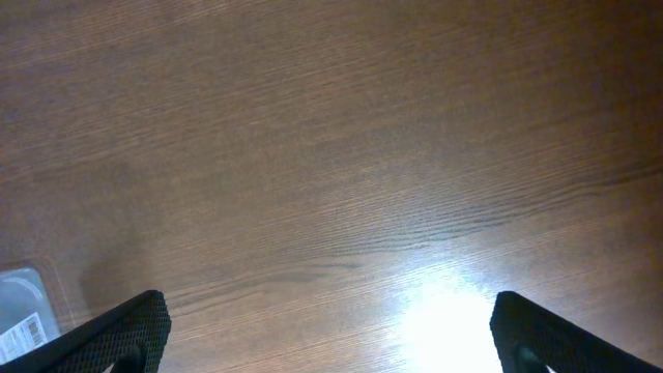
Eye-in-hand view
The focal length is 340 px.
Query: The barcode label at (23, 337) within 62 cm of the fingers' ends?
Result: Yes
